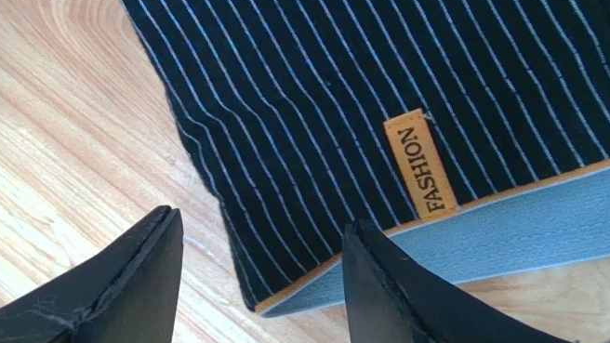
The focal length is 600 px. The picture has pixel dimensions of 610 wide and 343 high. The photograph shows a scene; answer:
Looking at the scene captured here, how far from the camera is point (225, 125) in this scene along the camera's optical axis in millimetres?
164

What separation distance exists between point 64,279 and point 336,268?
0.085 metres

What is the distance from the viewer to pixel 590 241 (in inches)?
5.92

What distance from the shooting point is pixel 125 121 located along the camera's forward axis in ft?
0.623

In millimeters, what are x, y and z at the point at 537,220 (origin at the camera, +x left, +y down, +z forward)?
(-57, 12, 152)

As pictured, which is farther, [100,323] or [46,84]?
[46,84]

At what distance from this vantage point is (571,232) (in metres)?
0.151

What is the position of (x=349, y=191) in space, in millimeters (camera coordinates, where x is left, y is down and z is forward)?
(-11, 5, 159)

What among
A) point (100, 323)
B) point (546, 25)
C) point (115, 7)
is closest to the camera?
point (100, 323)

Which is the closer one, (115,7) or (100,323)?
(100,323)

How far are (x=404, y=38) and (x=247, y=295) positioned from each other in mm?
86

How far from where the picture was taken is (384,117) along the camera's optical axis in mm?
153

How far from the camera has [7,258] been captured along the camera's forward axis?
8.58 inches

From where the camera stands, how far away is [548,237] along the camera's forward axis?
15.3cm

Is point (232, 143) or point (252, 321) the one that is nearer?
point (232, 143)

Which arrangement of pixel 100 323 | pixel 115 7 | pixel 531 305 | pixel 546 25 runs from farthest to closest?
1. pixel 115 7
2. pixel 531 305
3. pixel 546 25
4. pixel 100 323

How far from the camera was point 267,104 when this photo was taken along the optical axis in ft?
0.523

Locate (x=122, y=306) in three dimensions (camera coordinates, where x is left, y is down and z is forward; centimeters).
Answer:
(2.9, 2.1, 9.3)

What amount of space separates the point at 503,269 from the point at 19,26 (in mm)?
170

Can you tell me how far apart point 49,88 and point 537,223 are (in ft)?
0.511

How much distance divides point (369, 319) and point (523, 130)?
0.065 metres

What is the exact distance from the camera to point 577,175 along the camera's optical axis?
0.474 feet

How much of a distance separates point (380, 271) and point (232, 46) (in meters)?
0.079
